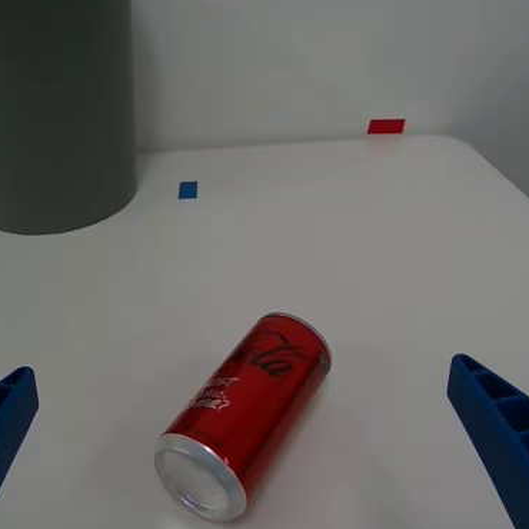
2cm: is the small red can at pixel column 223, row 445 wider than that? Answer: yep
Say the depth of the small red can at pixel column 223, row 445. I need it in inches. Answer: ~10.1in
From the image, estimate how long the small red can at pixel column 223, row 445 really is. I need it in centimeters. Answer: ~11.5cm
